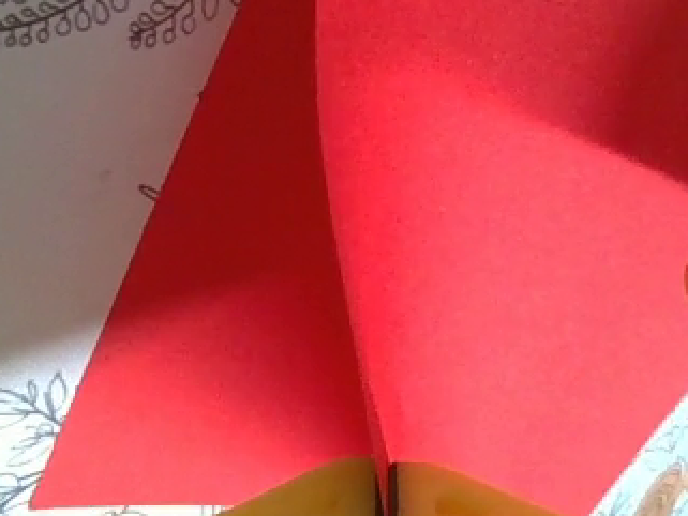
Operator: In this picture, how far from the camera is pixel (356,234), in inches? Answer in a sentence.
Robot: The distance from the camera to pixel (356,234) is 4.4 inches.
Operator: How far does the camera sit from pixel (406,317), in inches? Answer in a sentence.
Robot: From where the picture was taken, pixel (406,317) is about 4.7 inches away.
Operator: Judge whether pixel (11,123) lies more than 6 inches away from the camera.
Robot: no
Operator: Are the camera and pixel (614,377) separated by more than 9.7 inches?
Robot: no
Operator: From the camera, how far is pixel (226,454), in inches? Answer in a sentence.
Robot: The camera depth at pixel (226,454) is 4.8 inches.
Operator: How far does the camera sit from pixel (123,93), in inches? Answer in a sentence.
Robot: The distance from the camera to pixel (123,93) is 3.8 inches.
